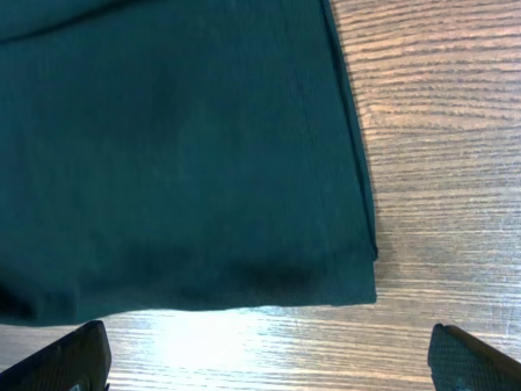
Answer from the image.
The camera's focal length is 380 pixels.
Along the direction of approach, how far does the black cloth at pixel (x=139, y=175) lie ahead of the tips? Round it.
Close to 11 centimetres.

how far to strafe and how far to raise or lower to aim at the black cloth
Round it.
7 centimetres left and 0 centimetres up.

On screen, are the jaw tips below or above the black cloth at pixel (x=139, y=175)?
In the photo, the jaw tips are below the black cloth at pixel (x=139, y=175).

